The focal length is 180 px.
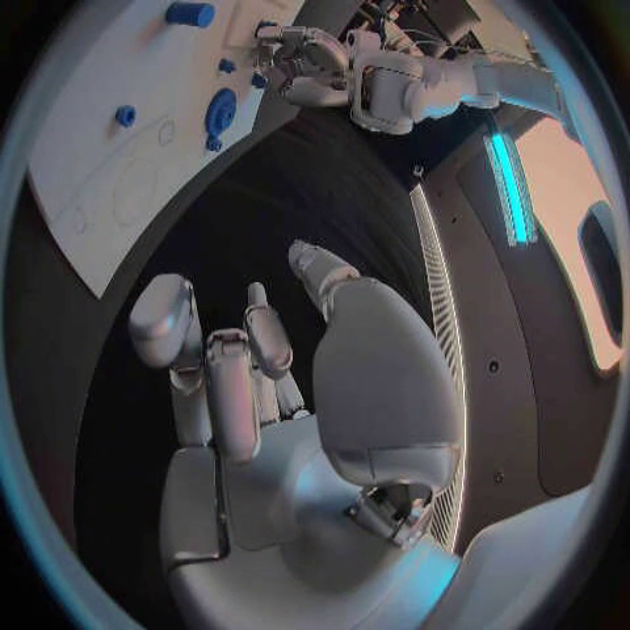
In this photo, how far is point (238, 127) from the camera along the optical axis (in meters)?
0.249

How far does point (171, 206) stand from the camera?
0.209 m

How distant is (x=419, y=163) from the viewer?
2.154 metres

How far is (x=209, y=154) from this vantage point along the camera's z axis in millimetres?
218

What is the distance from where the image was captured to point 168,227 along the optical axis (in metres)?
0.224

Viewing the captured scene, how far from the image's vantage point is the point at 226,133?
8.93 inches

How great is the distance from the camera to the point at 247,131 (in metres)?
0.290

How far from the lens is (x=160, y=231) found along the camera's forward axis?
0.681 feet
